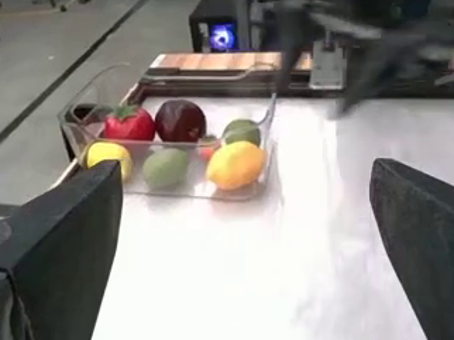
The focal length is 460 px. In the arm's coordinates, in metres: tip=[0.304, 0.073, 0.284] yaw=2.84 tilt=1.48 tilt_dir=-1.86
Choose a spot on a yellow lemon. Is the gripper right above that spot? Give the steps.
Yellow lemon: at (238, 160)
Spot straight below the gripper: below the picture
Error right in the picture: about 0.004 m
Error up in the picture: about 0.361 m
Picture right, in the arm's axes = (cos(yaw), sin(yaw)) = (cos(2.84), sin(2.84)) = (-0.955, 0.297)
Picture up, in the arm's axes = (-sin(yaw), cos(yaw)) = (-0.297, -0.955)
Move = error right * picture right + error up * picture up = 0.004 * (-0.955, 0.297) + 0.361 * (-0.297, -0.955) = (-0.111, -0.344) m
New position = tip + move = (0.304, 0.073) + (-0.111, -0.344) = (0.193, -0.271) m
Length of the move = sqrt((-0.111)^2 + (-0.344)^2) = 0.361 m
Lined up (within 0.02 m)? 0.361 >= 0.02, so no
